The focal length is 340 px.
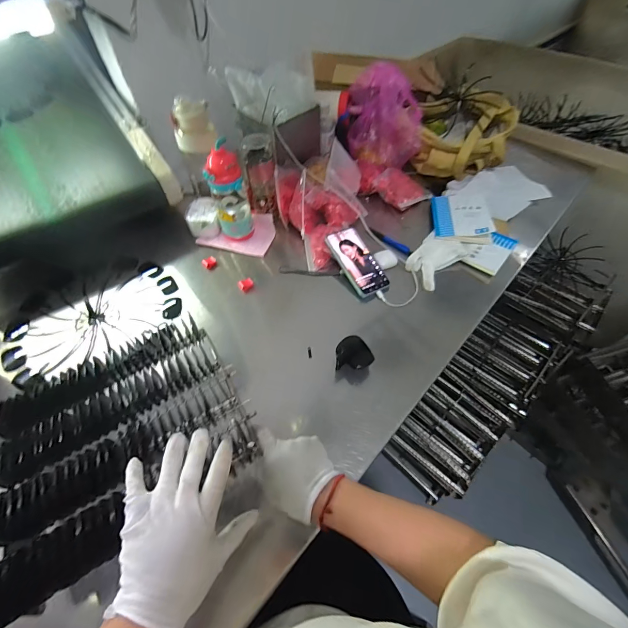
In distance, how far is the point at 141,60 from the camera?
2.594ft

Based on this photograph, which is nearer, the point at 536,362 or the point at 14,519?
the point at 14,519

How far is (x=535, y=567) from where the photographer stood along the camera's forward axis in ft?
0.995

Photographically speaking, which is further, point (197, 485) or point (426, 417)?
point (426, 417)

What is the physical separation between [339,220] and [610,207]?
0.822 m

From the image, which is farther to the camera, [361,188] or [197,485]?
[361,188]

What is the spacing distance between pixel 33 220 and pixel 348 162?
690 millimetres

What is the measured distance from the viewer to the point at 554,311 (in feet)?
3.440

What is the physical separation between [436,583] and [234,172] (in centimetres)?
71.6

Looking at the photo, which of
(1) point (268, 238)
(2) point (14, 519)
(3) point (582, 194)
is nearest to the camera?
(2) point (14, 519)

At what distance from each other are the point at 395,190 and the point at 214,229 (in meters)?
0.457

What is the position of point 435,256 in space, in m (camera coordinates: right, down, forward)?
(0.266, -0.125, 0.733)

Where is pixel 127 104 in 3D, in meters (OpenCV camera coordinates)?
(-0.470, -0.529, 0.847)

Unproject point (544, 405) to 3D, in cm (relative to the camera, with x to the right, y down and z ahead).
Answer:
(76.4, 30.3, 111.5)

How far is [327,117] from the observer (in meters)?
0.851

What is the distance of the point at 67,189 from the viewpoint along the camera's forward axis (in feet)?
2.291

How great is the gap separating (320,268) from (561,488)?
3.987ft

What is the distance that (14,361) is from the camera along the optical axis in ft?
2.134

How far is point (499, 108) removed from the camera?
2.844ft

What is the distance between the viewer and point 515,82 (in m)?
1.452

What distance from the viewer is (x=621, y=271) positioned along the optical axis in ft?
3.297

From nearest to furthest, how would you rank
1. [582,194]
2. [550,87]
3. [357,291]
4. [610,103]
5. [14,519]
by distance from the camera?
[14,519] < [357,291] < [582,194] < [610,103] < [550,87]

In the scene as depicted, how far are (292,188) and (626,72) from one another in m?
1.392
